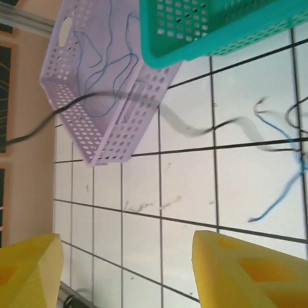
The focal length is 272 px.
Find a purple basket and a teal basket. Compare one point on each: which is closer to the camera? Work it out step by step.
Purple basket: pixel (108, 133), depth: about 40.3 cm
Teal basket: pixel (210, 13), depth: about 35.5 cm
Comparison: 35.5 < 40.3
Closer to the camera: teal basket
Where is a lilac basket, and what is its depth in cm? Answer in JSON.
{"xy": [121, 125], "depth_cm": 41.1}
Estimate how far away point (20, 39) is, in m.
0.81
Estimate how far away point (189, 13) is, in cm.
34.1
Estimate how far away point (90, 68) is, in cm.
61.5
